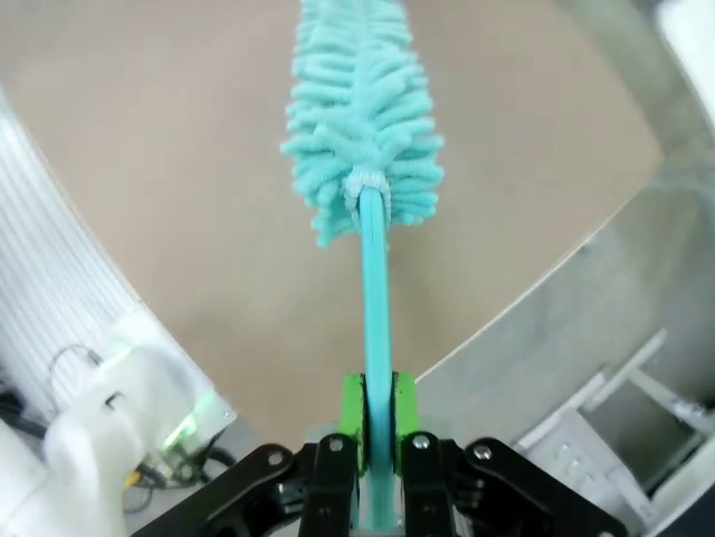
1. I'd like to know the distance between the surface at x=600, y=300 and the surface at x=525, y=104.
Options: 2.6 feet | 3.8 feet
3.8 feet
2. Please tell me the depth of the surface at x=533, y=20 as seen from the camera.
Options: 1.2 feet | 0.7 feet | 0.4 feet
1.2 feet
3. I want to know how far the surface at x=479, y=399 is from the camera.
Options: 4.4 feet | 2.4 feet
4.4 feet
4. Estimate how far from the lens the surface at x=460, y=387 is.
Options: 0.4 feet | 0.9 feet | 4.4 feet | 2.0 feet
4.4 feet
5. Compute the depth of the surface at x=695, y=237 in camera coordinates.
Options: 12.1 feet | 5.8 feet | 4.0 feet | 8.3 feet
4.0 feet
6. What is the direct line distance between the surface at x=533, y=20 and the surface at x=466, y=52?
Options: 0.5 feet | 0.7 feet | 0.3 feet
0.3 feet
